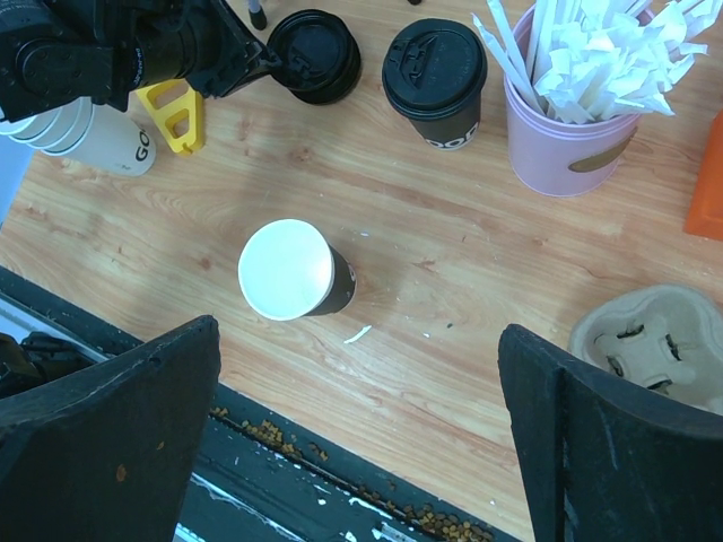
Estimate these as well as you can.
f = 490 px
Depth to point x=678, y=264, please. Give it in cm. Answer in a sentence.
From where the picture was taken, point x=678, y=264 is about 42.1 centimeters away.
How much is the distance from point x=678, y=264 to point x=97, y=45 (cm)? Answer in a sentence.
A string stretched from point x=678, y=264 to point x=97, y=45 would measure 49.2 centimeters.
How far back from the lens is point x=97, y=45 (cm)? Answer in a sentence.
The z-distance from the camera to point x=97, y=45 is 32.8 centimeters.
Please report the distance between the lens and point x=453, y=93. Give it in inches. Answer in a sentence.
The estimated depth of point x=453, y=93 from the camera is 15.3 inches.
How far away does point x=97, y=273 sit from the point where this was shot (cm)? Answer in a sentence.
Point x=97, y=273 is at a depth of 63.0 centimeters.
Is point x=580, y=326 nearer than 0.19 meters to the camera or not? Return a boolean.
false
